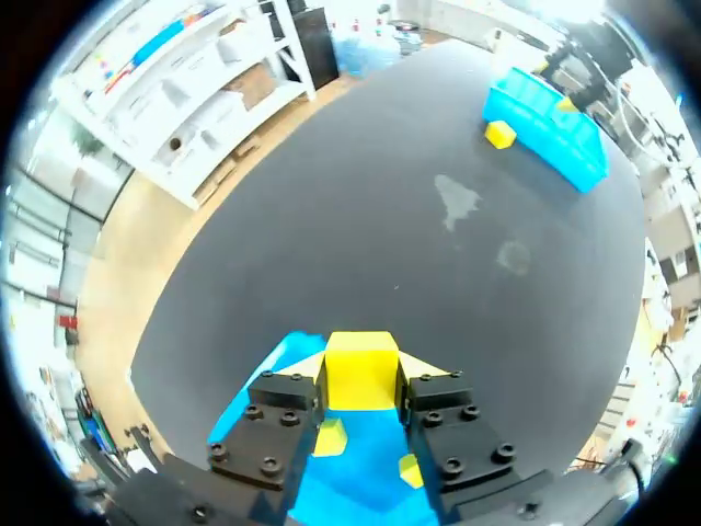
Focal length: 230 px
Could you estimate how far the spot at (207, 248) is from the camera (centimeters)? Round it. Just the number.

27

For the spot at (478, 219) and the spot at (381, 140), whose distance to the camera is larger?

spot at (381, 140)

How far are the spot at (207, 248) and the spot at (271, 138) from each other (centimeters)? Round it. Just the number.

132

The spot at (272, 223) is further than the spot at (429, 429) by how much (centimeters)? Round it. Just the number.

21

Judging from the image, how far is the spot at (478, 219) from the spot at (381, 140) (centimeters)? Round it. Just the number.

16

Who is nearer to the camera, the spot at (515, 235) or the spot at (271, 138)?

spot at (515, 235)

what is distance between the spot at (515, 235) and the spot at (272, 223)
[centimeters] Round it. Just the number.

30

